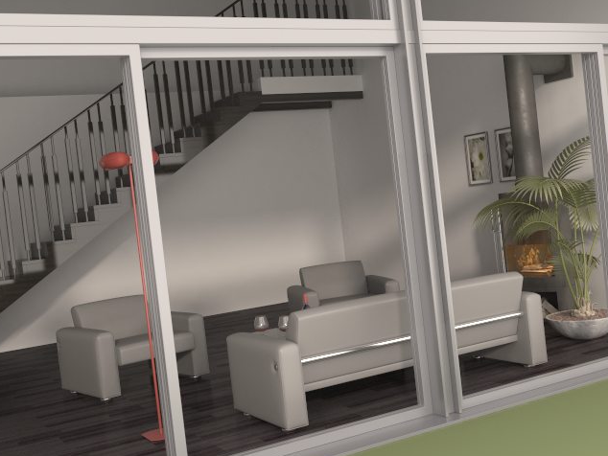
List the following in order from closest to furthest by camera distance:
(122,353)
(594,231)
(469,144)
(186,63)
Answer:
(122,353) → (594,231) → (469,144) → (186,63)

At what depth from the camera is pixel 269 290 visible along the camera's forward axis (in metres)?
11.9

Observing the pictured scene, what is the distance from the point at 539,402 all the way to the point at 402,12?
2.46 m

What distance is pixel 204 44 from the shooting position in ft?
14.4

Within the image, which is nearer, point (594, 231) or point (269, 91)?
point (594, 231)

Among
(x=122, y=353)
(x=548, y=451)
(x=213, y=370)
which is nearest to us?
(x=548, y=451)

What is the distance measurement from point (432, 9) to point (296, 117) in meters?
2.92

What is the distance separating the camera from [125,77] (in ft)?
14.0

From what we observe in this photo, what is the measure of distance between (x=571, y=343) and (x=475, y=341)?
1.27 metres

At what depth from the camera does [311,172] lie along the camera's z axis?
482 inches

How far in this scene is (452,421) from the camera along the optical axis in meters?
4.83

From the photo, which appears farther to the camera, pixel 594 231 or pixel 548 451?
pixel 594 231

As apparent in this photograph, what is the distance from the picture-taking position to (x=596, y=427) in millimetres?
4422

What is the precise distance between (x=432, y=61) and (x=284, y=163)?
292 cm

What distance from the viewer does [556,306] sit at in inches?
322

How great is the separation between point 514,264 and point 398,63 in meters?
4.02

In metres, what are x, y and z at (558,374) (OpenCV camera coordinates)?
(1.65, 0.95, 5.41)

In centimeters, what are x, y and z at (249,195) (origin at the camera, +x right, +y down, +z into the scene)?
(-74, -44, 1180)

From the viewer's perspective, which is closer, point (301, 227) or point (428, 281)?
point (428, 281)

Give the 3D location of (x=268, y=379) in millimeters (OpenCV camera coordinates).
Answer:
(-215, 921, 5192)

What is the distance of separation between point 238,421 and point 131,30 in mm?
2626

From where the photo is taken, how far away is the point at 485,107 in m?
9.27

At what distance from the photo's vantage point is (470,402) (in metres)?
5.08
